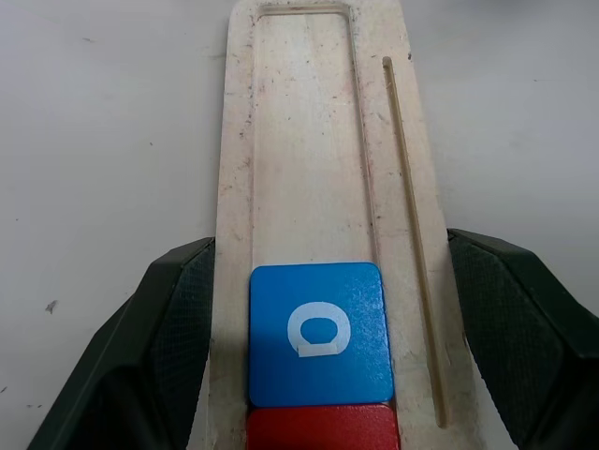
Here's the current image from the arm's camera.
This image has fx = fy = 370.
Shifting the blue square tile at pixel (319, 342) onto where the wooden tray at pixel (328, 180) is means going, along the camera's axes, 0.004 m right, 0.041 m up and 0.026 m forward.
The red tile at pixel (362, 427) is the target; the vertical direction the blue square tile at pixel (319, 342) needs to travel in the image is down.
